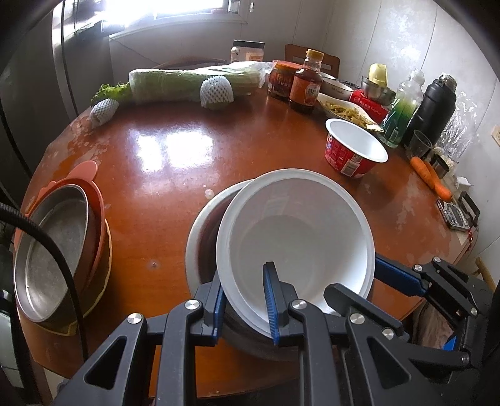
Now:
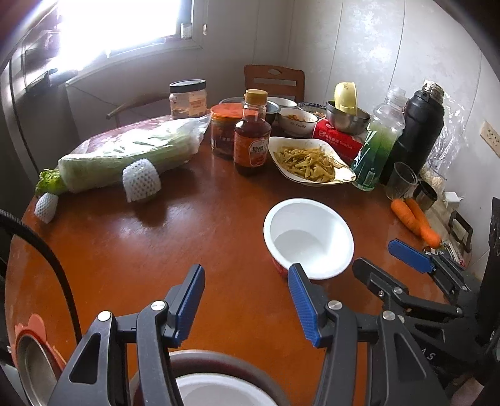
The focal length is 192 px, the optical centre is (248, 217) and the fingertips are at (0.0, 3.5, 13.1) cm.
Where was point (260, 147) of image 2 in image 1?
[314, 90]
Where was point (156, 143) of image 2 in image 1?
[231, 71]
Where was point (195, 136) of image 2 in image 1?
[262, 74]
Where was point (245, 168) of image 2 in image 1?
[299, 105]
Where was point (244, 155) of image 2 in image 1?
[301, 94]
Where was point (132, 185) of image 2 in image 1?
[211, 91]
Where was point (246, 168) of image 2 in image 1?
[300, 105]
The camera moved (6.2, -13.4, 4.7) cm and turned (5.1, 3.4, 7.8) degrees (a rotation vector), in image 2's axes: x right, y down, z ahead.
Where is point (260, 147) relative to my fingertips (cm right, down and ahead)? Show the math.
Same point in image 1: (314, 90)
Lens distortion: too large to triangulate
Depth by eye ≈ 30.2 cm
Right of the camera ≈ 2.1 cm
Down from the camera ≈ -11.6 cm
From the fingertips = (right, down, depth) - fingertips = (2.1, -11.6, 30.2) - (0.0, 3.5, 13.1) = (2.1, -15.1, 17.1) cm
Between the fingers? no
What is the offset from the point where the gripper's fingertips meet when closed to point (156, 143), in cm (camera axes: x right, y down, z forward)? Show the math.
Same point in image 1: (231, 71)
Lens distortion: too large to triangulate
Depth by eye ≈ 27.9 cm
Right of the camera ≈ -15.4 cm
Down from the camera ≈ -12.4 cm
From the fingertips = (right, down, depth) - fingertips = (-15.4, -12.4, 27.9) - (0.0, 3.5, 13.1) = (-15.4, -15.9, 14.8) cm
Between the fingers? no
